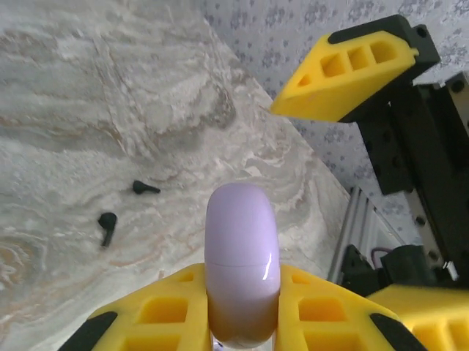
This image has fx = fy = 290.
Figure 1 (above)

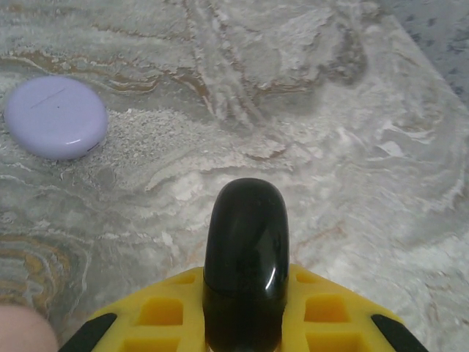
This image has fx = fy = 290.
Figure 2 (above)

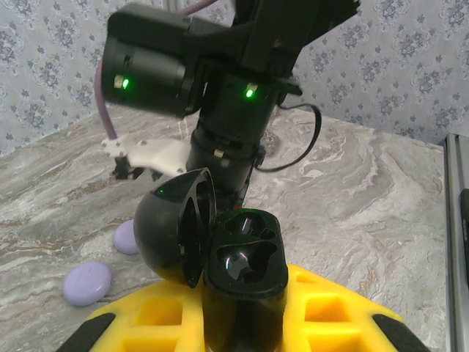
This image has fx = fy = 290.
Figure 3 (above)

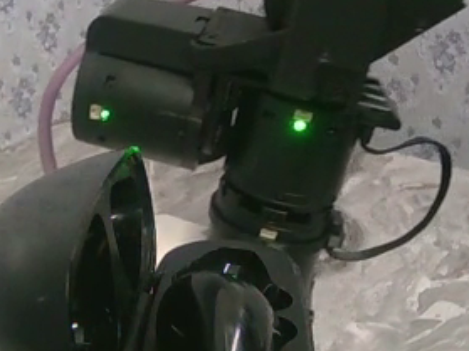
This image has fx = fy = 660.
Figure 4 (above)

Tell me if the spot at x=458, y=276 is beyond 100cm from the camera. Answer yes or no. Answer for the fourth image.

no

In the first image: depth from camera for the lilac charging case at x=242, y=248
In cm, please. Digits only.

6.9

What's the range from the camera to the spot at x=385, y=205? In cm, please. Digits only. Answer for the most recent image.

63.7

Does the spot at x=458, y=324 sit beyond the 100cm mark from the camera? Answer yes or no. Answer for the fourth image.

no

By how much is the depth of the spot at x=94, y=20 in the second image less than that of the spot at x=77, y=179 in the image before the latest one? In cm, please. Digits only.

25.8

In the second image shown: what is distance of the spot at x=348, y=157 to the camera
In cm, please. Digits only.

27.5

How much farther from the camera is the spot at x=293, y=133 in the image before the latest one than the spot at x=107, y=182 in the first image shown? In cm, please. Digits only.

31.5

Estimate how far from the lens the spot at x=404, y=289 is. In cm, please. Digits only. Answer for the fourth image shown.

52.7

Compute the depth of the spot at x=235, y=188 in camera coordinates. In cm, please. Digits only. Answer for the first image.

7.9

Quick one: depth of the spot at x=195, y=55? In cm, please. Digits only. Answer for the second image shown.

24.0

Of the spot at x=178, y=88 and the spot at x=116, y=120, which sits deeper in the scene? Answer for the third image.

spot at x=116, y=120

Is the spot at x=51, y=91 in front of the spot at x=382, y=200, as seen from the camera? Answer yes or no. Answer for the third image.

no

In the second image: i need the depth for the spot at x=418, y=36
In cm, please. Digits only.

49.9

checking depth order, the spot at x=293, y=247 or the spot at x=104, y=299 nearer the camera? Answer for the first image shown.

spot at x=104, y=299

